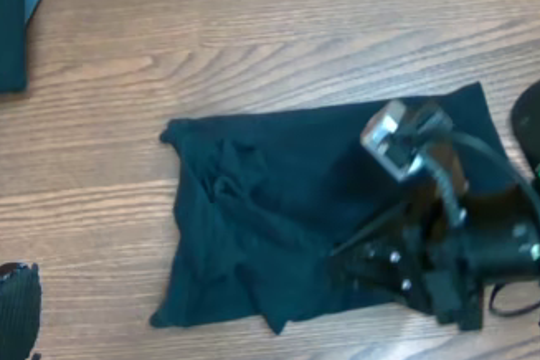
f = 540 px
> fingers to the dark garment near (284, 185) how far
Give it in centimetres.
I'd put it at 39.0cm.
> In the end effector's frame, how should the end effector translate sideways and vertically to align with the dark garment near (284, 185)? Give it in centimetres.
You'd move 1.0cm to the left and 20.5cm down.
